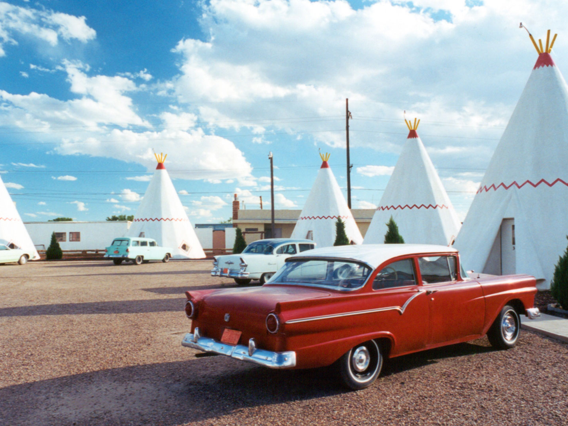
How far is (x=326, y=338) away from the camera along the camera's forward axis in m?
3.59

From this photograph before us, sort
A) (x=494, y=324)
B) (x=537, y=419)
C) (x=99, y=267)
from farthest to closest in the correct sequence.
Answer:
(x=99, y=267)
(x=494, y=324)
(x=537, y=419)

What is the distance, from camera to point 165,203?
27.3 m

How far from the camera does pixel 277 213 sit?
37.4 metres

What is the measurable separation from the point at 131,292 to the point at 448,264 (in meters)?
8.47

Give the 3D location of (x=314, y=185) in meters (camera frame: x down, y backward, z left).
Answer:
(-1.49, -25.29, -1.74)

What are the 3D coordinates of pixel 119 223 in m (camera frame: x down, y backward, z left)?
(0.79, -34.90, 12.31)

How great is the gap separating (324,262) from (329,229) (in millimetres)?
19789

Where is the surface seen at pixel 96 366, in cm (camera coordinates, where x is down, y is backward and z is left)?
(163, -493, 198)

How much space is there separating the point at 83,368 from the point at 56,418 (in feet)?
4.68

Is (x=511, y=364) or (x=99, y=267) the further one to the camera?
(x=99, y=267)

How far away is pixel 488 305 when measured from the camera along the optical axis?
15.8 ft

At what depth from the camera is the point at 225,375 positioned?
4.43 meters

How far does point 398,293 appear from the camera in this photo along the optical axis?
4.07m

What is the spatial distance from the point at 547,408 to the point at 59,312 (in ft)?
25.9

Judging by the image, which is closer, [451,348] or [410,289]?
[410,289]

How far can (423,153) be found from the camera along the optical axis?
59.6 feet

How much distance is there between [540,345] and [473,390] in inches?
82.2

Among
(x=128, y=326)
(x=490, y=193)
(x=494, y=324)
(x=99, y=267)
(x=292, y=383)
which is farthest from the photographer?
(x=99, y=267)

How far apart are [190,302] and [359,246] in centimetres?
184

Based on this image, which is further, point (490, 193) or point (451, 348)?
point (490, 193)

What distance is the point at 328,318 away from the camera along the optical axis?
3599mm

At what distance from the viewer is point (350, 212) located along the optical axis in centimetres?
2509
